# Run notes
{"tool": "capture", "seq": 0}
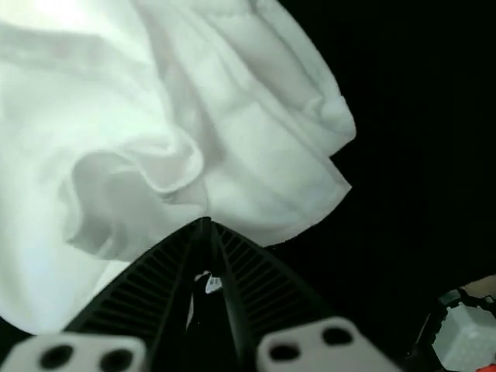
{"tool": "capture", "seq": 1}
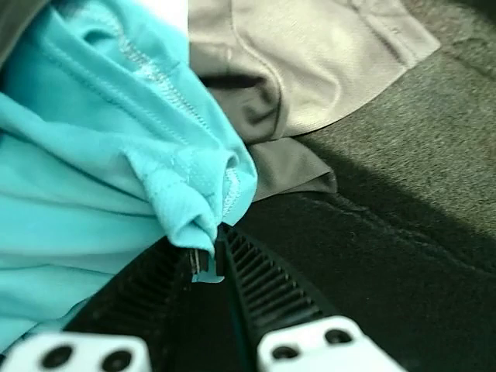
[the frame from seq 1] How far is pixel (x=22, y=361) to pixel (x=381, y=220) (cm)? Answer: 21.4 cm
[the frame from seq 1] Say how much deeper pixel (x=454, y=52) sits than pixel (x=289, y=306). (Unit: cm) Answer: 13.8 cm
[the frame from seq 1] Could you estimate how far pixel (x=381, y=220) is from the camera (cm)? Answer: 23.3 cm
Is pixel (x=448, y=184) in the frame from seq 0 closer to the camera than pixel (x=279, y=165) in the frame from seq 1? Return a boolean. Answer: true
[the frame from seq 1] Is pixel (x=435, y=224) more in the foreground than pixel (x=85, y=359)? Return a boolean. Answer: false
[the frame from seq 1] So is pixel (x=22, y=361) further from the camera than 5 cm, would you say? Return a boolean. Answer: true
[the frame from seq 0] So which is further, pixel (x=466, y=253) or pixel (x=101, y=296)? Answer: pixel (x=466, y=253)
